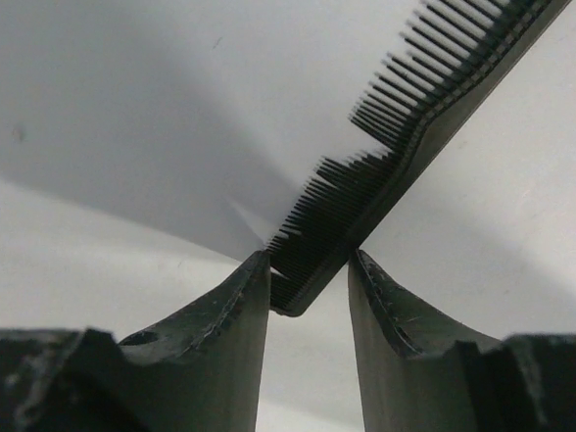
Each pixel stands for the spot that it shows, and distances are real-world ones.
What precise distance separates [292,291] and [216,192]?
1.99 inches

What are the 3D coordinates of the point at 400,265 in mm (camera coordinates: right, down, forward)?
(41, 18, 150)

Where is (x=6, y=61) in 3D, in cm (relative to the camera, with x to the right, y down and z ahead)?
(-7.1, -3.9, 10.9)

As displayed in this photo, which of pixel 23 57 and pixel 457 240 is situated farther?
pixel 457 240

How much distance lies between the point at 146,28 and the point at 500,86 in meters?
0.09

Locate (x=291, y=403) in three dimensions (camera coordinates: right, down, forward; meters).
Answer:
(0.002, 0.093, 0.210)

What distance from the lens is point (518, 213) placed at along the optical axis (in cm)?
13.4

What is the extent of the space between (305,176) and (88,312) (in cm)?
10.5

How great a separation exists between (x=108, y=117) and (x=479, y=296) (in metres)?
0.14

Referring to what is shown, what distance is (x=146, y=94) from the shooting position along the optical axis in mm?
113

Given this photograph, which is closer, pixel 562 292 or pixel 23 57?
pixel 23 57

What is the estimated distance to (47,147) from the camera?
124 millimetres

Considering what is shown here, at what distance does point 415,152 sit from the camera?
12.0cm

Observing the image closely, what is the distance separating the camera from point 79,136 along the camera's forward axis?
121 millimetres

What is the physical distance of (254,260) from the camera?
13.0 centimetres

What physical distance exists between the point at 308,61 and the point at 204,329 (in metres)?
0.07

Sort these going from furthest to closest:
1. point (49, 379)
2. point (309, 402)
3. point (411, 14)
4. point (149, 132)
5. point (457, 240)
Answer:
point (309, 402), point (457, 240), point (149, 132), point (411, 14), point (49, 379)

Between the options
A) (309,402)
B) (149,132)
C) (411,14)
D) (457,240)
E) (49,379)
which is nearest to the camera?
(49,379)

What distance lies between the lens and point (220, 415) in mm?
68

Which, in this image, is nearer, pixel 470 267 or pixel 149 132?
pixel 149 132

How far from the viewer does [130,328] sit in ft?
0.57

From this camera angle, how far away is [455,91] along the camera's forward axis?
11.0 cm

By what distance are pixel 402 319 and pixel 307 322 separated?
0.09 m
